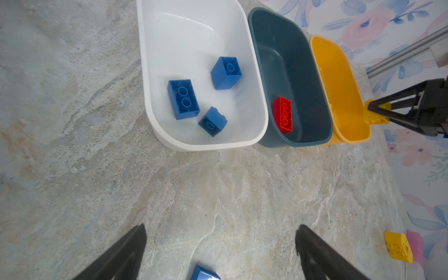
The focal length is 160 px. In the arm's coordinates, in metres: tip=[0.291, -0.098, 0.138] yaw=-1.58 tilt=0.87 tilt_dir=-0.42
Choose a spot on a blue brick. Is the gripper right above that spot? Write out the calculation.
Blue brick: at (213, 121)
Spot straight below the gripper: (176, 214)
Gap right in the picture ≈ 0.037 m
Gap up in the picture ≈ 0.115 m
Picture right, in the arm's axes = (cos(yaw), sin(yaw)) = (cos(-1.58), sin(-1.58)) = (-0.009, -1.000)
Picture up, in the arm's axes = (-sin(yaw), cos(yaw)) = (1.000, -0.009)
Move = gap right · picture right + gap up · picture up = 0.037 · (-0.009, -1.000) + 0.115 · (1.000, -0.009) = (0.115, -0.038) m
Goal = tip + move = (0.291, -0.098) + (0.115, -0.038) = (0.406, -0.136) m
Distance to move = √(0.115² + (-0.038)²) = 0.121 m
Lined up (within 0.02 m)? 0.121 ≥ 0.02, so no
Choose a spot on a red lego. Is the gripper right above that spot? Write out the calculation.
Red lego: at (282, 113)
Spot straight below the gripper: (176, 214)
Gap right in the picture ≈ 0.187 m
Gap up in the picture ≈ 0.166 m
Picture right, in the arm's axes = (cos(yaw), sin(yaw)) = (cos(-1.58), sin(-1.58)) = (-0.009, -1.000)
Picture up, in the arm's axes = (-sin(yaw), cos(yaw)) = (1.000, -0.009)
Move = gap right · picture right + gap up · picture up = 0.187 · (-0.009, -1.000) + 0.166 · (1.000, -0.009) = (0.164, -0.188) m
Goal = tip + move = (0.291, -0.098) + (0.164, -0.188) = (0.455, -0.286) m
Distance to move = √(0.164² + (-0.188)²) = 0.249 m
Lined up (within 0.02 m)? 0.249 ≥ 0.02, so no
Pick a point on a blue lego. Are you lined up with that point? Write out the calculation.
Blue lego: at (226, 72)
Spot straight below the gripper: (176, 214)
Gap right in the picture ≈ 0.055 m
Gap up in the picture ≈ 0.198 m
Picture right, in the arm's axes = (cos(yaw), sin(yaw)) = (cos(-1.58), sin(-1.58)) = (-0.009, -1.000)
Picture up, in the arm's axes = (-sin(yaw), cos(yaw)) = (1.000, -0.009)
Move = gap right · picture right + gap up · picture up = 0.055 · (-0.009, -1.000) + 0.198 · (1.000, -0.009) = (0.198, -0.057) m
Goal = tip + move = (0.291, -0.098) + (0.198, -0.057) = (0.489, -0.155) m
Distance to move = √(0.198² + (-0.057)²) = 0.206 m
Lined up (within 0.02 m)? 0.206 ≥ 0.02, so no
